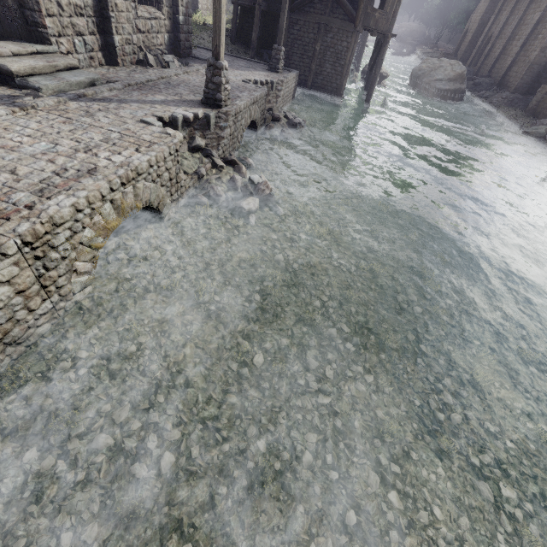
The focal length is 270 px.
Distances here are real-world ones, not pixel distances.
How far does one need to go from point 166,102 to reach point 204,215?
14.6 feet

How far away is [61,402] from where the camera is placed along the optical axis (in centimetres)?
389

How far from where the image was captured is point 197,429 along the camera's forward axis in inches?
159

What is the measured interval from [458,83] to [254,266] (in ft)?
132

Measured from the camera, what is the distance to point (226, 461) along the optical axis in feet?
12.8

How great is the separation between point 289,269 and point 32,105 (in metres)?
7.42

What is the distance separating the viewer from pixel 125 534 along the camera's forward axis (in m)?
3.18

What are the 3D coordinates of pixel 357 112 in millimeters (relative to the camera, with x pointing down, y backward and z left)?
(-12582, -21359, -6575)

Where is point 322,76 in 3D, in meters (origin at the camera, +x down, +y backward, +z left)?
(-15.17, -21.06, -3.78)

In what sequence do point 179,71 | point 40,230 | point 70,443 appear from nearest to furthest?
point 70,443
point 40,230
point 179,71

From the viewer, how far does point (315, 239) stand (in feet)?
26.8

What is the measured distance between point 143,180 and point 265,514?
241 inches

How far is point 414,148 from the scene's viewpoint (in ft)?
58.0

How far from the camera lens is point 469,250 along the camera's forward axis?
32.0 feet

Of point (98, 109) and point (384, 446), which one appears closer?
point (384, 446)

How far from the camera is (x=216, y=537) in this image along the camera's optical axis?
132 inches

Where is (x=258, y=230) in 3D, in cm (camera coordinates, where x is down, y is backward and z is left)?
(-124, -783, 43)

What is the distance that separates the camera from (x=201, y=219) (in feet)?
24.5

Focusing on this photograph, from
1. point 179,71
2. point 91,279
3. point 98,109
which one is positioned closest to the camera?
point 91,279

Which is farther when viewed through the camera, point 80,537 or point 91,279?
point 91,279

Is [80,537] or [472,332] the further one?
[472,332]

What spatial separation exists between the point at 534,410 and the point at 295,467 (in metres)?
5.31

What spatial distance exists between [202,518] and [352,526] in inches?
79.7
